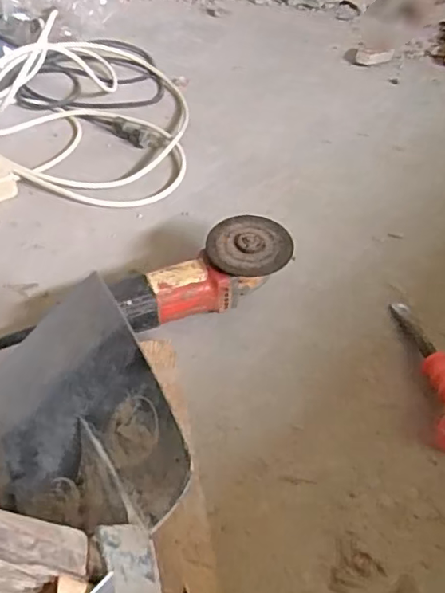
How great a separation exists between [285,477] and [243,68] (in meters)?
0.877

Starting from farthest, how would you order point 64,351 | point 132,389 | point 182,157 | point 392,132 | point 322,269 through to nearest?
1. point 392,132
2. point 182,157
3. point 322,269
4. point 64,351
5. point 132,389

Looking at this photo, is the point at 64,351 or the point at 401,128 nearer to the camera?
the point at 64,351

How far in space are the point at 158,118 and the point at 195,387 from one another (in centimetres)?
58.9

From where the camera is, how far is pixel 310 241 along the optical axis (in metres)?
0.769

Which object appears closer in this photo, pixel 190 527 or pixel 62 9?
pixel 190 527

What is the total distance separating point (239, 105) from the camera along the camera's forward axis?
3.332ft

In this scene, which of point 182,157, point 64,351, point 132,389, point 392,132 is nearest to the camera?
point 132,389

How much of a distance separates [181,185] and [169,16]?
2.282 ft

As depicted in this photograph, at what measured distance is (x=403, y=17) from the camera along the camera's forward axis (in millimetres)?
1314

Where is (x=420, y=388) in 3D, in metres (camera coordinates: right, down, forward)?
(0.219, 0.101, 0.611)

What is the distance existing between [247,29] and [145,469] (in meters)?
1.151

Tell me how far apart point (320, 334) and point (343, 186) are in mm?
310

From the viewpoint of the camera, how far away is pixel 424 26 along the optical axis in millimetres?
1302

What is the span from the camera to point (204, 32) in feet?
4.137

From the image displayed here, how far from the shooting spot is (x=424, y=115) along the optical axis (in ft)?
3.393

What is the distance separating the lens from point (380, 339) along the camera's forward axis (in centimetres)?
65.9

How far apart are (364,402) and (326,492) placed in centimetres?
11.0

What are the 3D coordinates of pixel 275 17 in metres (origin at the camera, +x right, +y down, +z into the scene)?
(0.134, -0.710, 1.331)

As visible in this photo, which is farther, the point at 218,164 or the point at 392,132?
the point at 392,132

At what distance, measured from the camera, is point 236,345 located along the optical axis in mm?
642

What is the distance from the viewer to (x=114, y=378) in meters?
0.474

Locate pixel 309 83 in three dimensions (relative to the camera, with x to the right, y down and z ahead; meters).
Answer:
(0.179, -0.442, 1.094)
